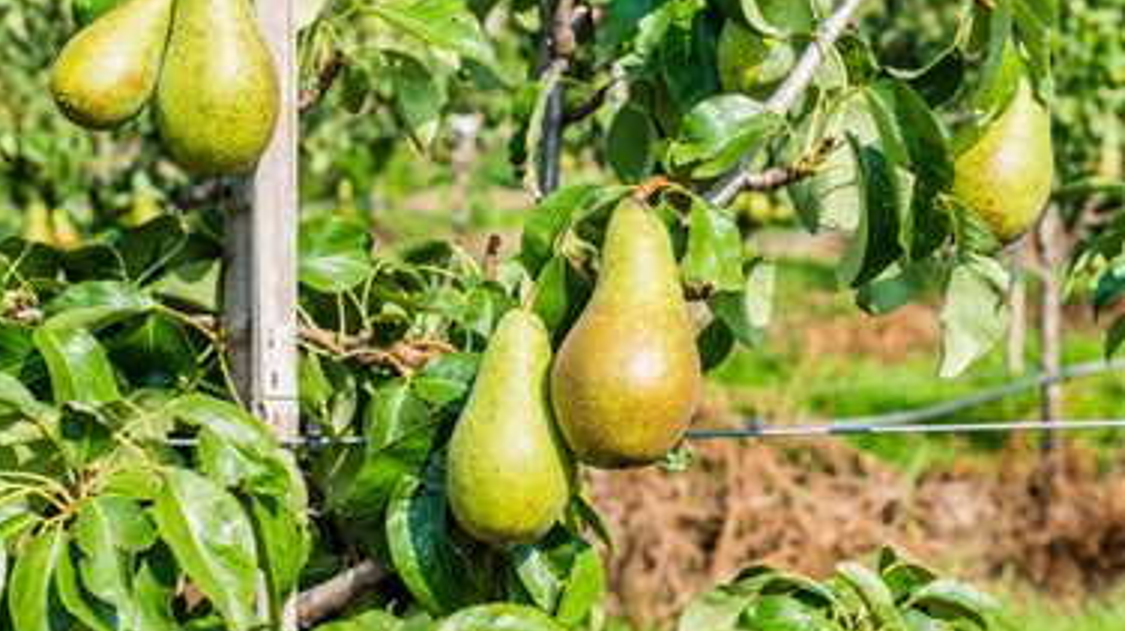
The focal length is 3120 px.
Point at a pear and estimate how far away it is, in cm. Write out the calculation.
Location: (629, 351)
Endpoints: (614, 465), (644, 204)
Size in the image = √((644 − 614)² + (465 − 204)²) = 263 px
Physical size ≈ 11.3 cm
Distance = focal length × physical size ÷ size in the image = 3120 × 11.3 ÷ 263 = 134.1 cm
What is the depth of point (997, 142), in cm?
146.7
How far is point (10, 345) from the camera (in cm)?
145.7
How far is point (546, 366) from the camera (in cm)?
138.5
